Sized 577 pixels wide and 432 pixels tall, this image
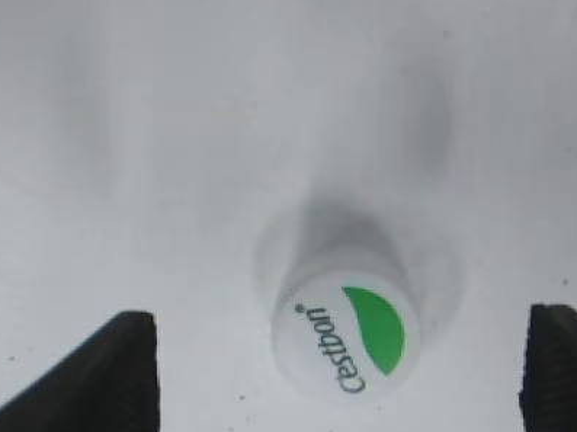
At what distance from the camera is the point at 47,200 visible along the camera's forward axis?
15.0cm

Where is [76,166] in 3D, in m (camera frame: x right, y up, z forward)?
(-0.042, 0.010, 0.147)

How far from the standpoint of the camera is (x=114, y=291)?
15.6 centimetres

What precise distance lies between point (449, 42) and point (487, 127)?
18mm

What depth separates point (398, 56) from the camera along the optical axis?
135 millimetres

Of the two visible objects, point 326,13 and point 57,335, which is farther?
point 57,335

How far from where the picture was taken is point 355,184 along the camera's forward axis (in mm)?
145

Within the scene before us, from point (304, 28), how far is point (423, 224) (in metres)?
0.046

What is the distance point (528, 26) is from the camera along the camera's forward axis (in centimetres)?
13.2

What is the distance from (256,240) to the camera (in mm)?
150

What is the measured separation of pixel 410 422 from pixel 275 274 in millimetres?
48

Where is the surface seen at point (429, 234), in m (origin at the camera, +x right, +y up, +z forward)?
(0.029, -0.004, 0.147)

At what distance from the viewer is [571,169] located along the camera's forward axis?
14.1cm

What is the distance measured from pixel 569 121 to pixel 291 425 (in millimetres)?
90

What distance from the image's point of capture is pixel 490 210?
0.145 metres

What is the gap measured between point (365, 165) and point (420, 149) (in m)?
0.012

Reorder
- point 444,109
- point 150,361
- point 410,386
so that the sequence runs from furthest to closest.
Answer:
point 410,386
point 444,109
point 150,361

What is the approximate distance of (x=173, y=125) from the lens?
143 mm

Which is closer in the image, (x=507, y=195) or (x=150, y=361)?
(x=150, y=361)

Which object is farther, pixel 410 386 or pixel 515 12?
pixel 410 386

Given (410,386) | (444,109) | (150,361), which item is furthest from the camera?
(410,386)

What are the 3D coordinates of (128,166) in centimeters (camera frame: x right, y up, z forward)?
(-3.2, 1.0, 14.6)
